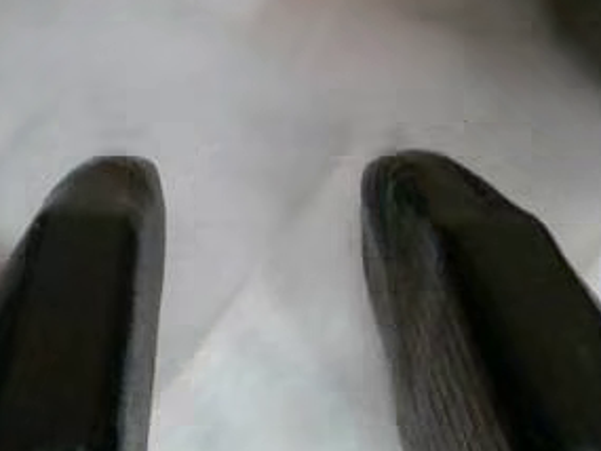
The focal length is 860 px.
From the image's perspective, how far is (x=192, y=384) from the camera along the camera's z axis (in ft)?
2.252

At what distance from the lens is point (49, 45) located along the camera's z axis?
2.445ft

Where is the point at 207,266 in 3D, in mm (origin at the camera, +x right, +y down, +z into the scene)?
(-76, 33, 695)

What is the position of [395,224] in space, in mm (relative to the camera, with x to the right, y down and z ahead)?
(9, 0, 86)

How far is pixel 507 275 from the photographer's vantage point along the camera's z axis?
0.072 metres

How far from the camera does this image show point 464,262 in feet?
0.241

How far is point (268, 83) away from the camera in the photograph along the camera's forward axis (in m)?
0.716

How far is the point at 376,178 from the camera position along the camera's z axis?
0.098 metres

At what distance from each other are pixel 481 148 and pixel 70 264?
2.182ft

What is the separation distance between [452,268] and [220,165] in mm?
640

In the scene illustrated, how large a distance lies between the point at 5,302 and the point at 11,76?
73.6 cm

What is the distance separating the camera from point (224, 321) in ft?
2.261

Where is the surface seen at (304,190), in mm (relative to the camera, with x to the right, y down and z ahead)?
(2, -29, 699)

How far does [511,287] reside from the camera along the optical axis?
0.071m

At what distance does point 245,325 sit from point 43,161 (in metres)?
0.232

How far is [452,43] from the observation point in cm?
73.8
